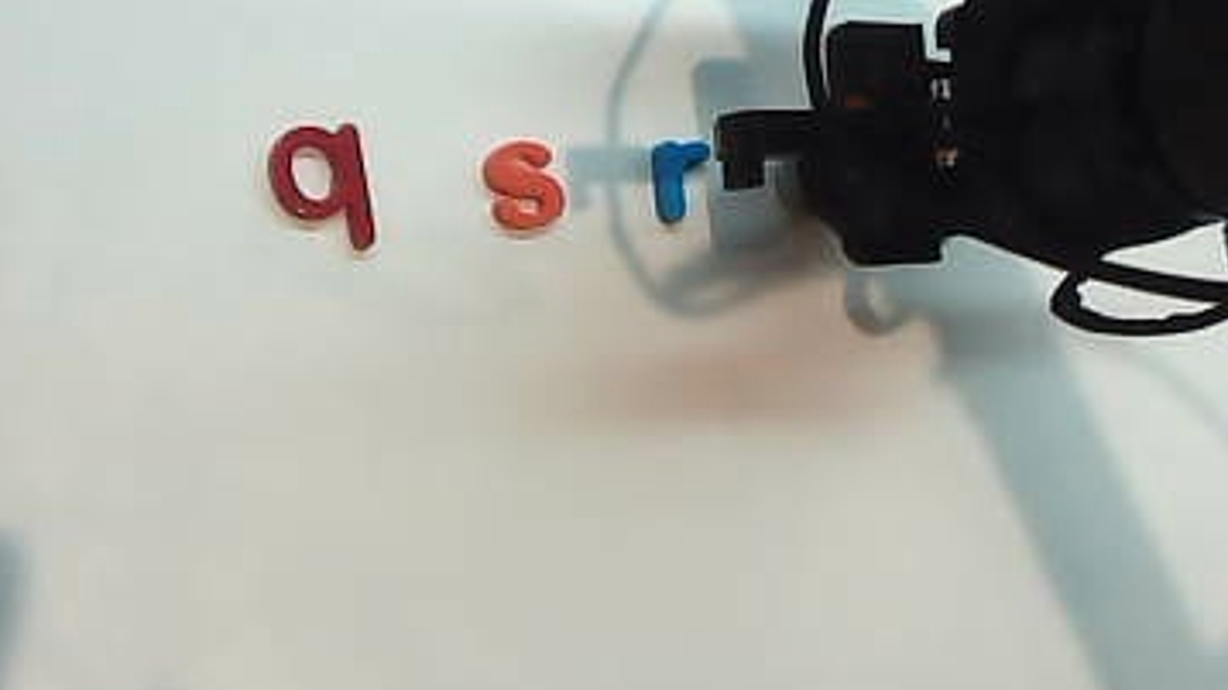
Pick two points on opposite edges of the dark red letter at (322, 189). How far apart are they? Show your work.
Actual size ≈ 2.3 cm
Endpoints: (275, 195), (366, 184)
Size in the image = √((366 − 275)² + (195 − 184)²) = 92 px
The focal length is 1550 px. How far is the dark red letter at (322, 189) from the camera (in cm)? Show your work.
Depth = focal length × actual size ÷ size in the image = 1550 × 2.3 ÷ 92 = 38.7 cm
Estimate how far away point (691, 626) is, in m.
0.43
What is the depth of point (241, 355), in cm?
38.3
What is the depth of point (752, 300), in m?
0.45
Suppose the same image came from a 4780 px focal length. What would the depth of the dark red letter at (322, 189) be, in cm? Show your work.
Depth = focal length × actual size ÷ size in the image = 4780 × 2.3 ÷ 92 = 119.5 cm
